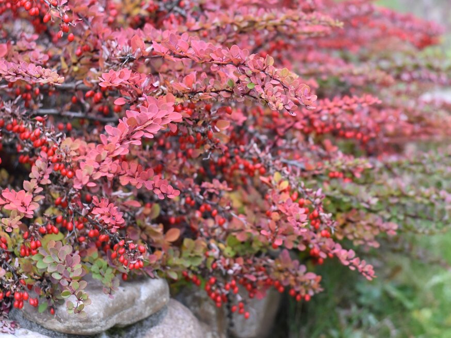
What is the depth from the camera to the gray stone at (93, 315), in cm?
201.6
